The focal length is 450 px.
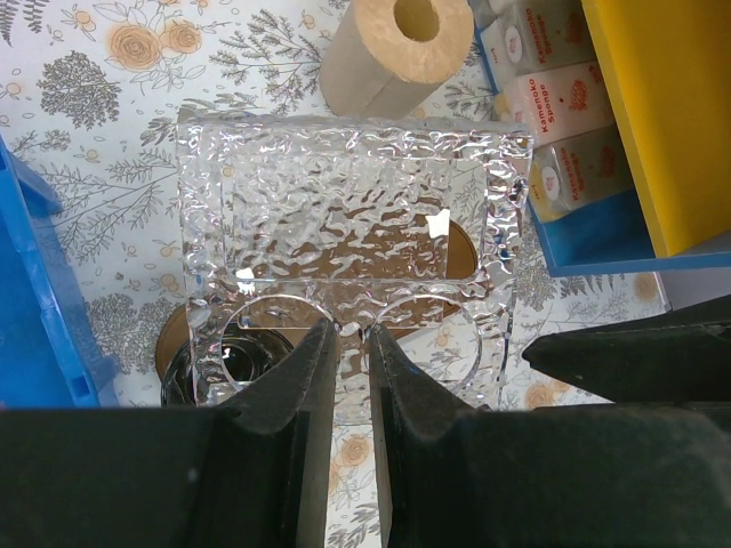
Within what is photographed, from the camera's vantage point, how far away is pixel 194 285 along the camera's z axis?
0.134 m

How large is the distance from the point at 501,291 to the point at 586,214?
17.40 inches

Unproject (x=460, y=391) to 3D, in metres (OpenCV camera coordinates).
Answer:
(0.035, 0.038, 0.149)

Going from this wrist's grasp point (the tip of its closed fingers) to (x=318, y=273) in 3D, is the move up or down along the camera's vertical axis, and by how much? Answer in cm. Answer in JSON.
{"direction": "up", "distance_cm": 1.9}

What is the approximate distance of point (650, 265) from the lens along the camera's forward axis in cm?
39.9

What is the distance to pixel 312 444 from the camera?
71 mm

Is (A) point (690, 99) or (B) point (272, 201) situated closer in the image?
(B) point (272, 201)

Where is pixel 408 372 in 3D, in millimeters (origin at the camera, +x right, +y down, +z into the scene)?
(11, 21, 98)

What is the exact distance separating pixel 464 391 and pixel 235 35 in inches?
15.48

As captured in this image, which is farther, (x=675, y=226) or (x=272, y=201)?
(x=675, y=226)

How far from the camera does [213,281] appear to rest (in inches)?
5.25

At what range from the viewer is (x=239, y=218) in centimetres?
12.8

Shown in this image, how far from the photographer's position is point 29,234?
9.85 inches

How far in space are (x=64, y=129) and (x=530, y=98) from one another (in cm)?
41.5

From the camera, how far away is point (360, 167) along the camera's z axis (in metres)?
0.132

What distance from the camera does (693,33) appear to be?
0.401 m

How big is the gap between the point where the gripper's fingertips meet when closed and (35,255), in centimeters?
20.9

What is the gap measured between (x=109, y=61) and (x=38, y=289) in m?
0.224

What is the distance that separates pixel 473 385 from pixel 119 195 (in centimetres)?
33.8

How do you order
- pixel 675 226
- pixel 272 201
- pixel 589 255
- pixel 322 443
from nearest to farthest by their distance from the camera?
pixel 322 443
pixel 272 201
pixel 675 226
pixel 589 255

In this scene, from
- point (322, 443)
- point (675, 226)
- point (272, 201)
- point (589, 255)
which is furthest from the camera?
point (589, 255)

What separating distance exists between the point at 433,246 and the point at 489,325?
0.103 ft

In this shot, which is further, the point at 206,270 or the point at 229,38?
the point at 229,38

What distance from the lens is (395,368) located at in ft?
0.328

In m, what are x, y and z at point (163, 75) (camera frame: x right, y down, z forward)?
(-0.167, -0.175, 0.384)

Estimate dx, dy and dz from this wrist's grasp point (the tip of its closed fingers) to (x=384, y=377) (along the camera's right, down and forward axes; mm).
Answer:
(7, 3, -54)

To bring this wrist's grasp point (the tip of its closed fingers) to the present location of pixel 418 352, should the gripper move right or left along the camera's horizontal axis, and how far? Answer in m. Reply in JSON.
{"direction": "right", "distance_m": 0.022}
